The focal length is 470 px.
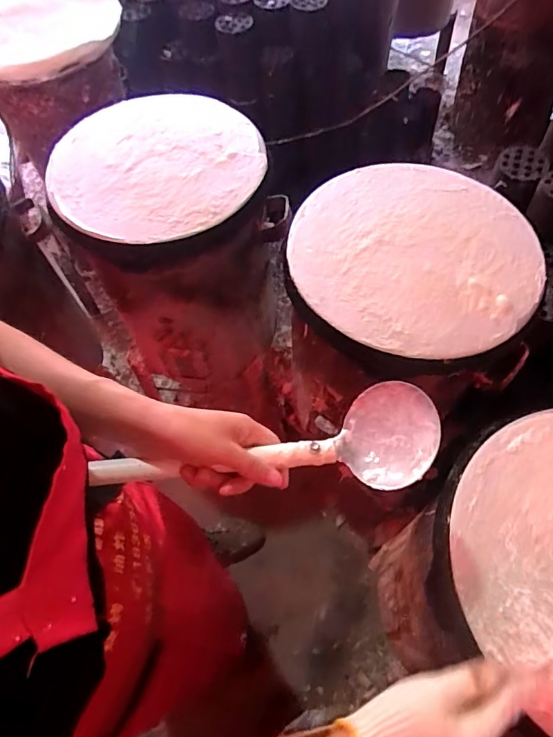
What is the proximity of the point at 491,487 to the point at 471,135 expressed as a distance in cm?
183.2

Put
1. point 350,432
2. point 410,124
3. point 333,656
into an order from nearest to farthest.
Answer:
point 350,432
point 333,656
point 410,124

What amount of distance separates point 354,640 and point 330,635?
0.214 feet

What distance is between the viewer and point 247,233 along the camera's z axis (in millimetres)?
787

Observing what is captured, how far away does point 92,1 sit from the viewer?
1.047 meters

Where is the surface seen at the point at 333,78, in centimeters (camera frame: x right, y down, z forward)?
(15.9, -80.1, 130.4)

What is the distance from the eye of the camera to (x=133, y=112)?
910mm

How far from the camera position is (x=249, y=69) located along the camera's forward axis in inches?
51.11

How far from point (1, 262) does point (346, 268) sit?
58.0 cm

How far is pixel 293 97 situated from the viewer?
1325 millimetres

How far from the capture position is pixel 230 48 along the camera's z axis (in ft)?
4.172

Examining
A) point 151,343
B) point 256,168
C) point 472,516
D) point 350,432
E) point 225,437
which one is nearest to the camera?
point 225,437

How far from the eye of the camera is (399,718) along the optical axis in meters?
0.356

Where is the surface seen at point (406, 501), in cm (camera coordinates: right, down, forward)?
(29.4, 30.0, 104.0)

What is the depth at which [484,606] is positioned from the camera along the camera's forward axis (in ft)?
1.560

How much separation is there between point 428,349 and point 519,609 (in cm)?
31.6

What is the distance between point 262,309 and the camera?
41.44 inches

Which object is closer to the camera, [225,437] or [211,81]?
[225,437]

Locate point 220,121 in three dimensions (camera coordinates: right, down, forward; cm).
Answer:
(-10.5, -46.1, 88.3)

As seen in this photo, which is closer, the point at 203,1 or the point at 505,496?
the point at 505,496

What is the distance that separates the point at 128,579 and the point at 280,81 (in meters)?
1.324

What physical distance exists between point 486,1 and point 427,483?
1624 mm

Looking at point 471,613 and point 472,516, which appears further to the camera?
point 472,516
